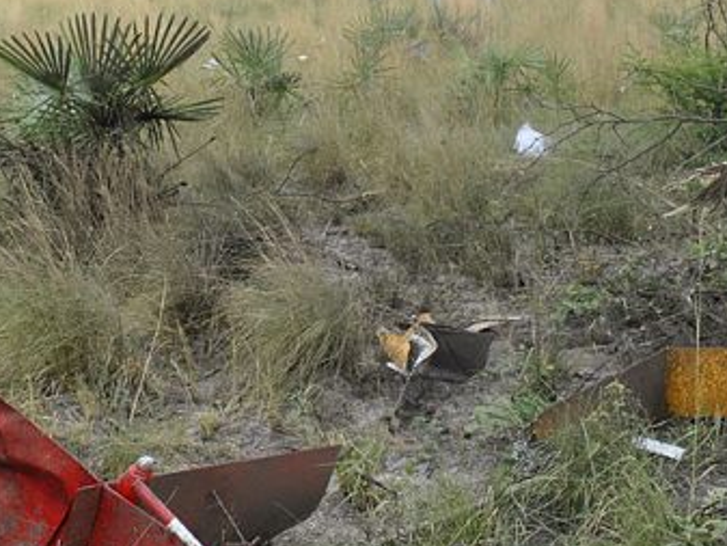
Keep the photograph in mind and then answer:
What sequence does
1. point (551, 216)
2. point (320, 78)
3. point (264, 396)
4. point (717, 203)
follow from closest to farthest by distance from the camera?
1. point (264, 396)
2. point (717, 203)
3. point (551, 216)
4. point (320, 78)

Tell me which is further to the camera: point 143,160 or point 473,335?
point 143,160

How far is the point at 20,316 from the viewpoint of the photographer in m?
4.38

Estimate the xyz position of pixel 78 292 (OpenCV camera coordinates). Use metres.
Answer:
(-1.10, 0.07, 4.41)

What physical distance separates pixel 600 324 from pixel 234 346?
1.44 meters

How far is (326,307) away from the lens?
443 cm

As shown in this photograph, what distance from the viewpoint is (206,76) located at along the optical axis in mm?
9039

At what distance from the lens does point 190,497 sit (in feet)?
9.57

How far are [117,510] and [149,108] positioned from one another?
321cm

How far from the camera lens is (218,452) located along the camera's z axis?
384 cm

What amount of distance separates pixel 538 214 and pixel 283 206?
131 cm

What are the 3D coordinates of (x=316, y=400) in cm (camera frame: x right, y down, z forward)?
(-18, 46, 426)

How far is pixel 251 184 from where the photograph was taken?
642 cm

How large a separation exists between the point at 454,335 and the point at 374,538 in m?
1.29

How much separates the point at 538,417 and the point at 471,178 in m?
2.72

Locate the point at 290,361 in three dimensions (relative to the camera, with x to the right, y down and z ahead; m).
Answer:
(-0.27, 0.33, 4.33)

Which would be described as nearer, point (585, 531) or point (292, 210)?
point (585, 531)

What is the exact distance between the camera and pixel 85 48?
525 centimetres

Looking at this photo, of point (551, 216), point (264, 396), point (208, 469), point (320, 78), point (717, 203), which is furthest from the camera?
point (320, 78)

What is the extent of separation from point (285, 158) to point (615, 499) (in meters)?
4.17

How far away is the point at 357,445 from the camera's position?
387 centimetres

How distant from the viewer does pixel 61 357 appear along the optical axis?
4.30m

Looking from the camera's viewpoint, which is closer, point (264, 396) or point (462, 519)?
point (462, 519)
